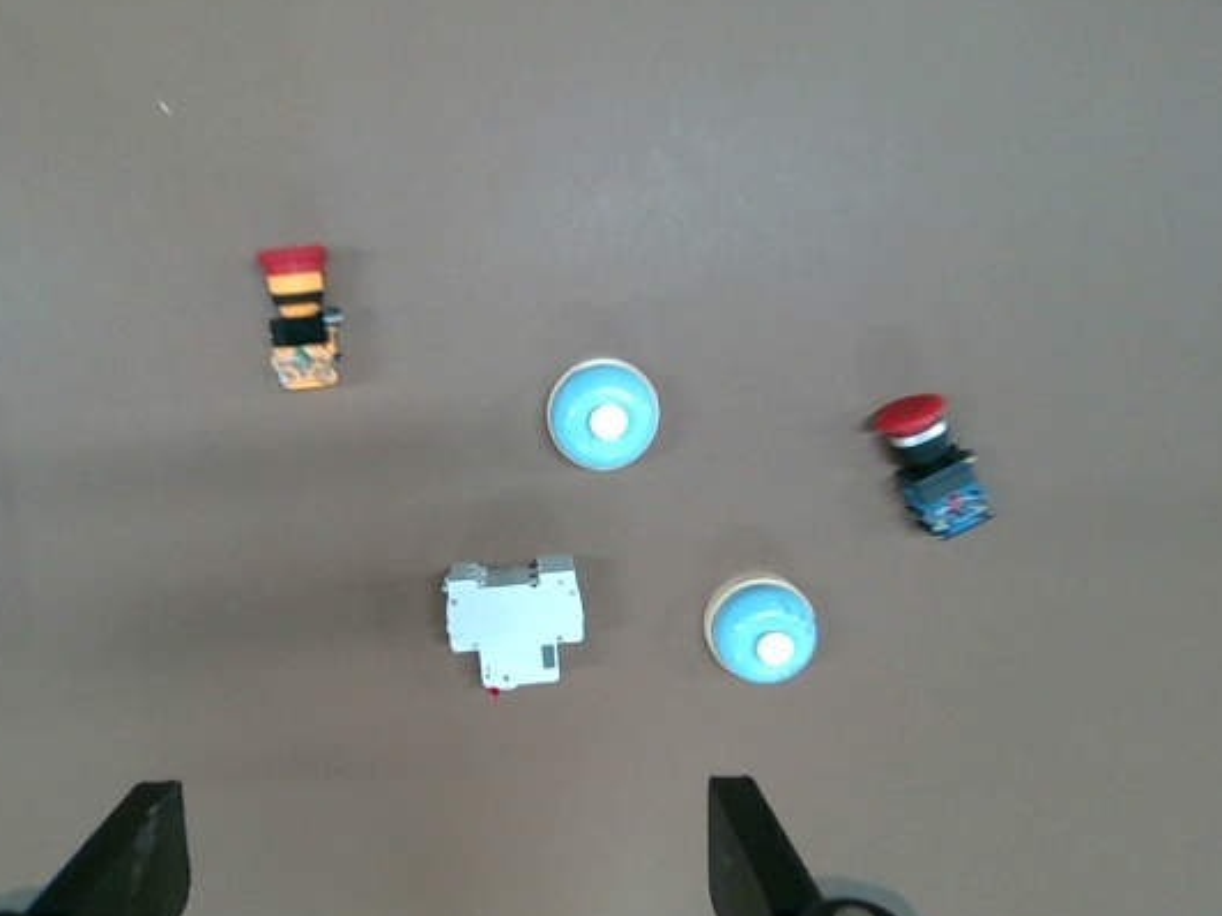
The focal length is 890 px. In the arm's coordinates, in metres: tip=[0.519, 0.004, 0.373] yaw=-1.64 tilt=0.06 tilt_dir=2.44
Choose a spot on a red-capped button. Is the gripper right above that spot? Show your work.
Red-capped button: pixel (910, 415)
Spot straight below the gripper: (503, 467)
Error right in the picture ~ 0.226 m
Error up in the picture ~ 0.032 m
Picture right, in the arm's axes = (cos(yaw), sin(yaw)) = (cos(-1.64), sin(-1.64)) = (-0.069, -0.998)
Picture up, in the arm's axes = (-sin(yaw), cos(yaw)) = (0.998, -0.069)
Move = error right * picture right + error up * picture up = 0.226 * (-0.069, -0.998) + 0.032 * (0.998, -0.069) = (0.016, -0.228) m
New position = tip + move = (0.519, 0.004) + (0.016, -0.228) = (0.535, -0.224) m
Length of the move = sqrt(0.016**2 + (-0.228)**2) = 0.229 m
Lined up (within 0.02 m)? 0.229 >= 0.02, so no
